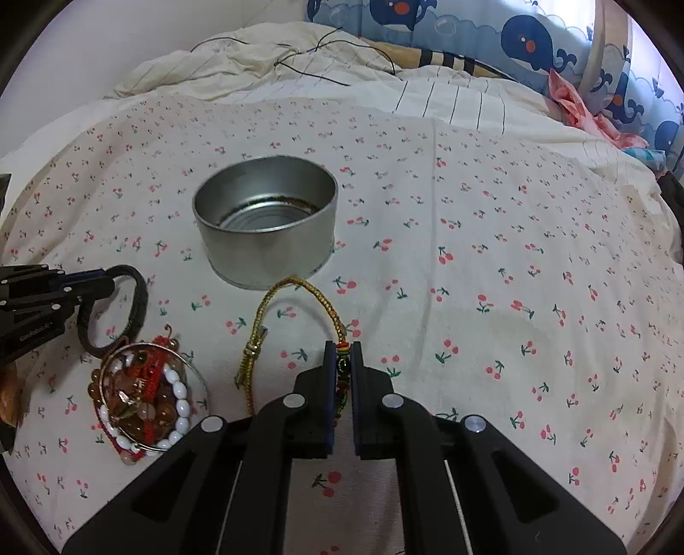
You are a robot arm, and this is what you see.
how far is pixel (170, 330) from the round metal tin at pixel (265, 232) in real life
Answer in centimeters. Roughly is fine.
~9 centimeters
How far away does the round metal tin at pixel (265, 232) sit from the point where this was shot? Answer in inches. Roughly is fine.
Close to 5 inches.
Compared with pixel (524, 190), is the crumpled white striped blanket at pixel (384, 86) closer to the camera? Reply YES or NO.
NO
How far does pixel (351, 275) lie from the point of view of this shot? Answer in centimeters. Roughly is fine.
Depth: 17 centimeters.
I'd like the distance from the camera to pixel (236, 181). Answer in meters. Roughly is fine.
Looks like 0.19 meters.
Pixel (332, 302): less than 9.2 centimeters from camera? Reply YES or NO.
NO
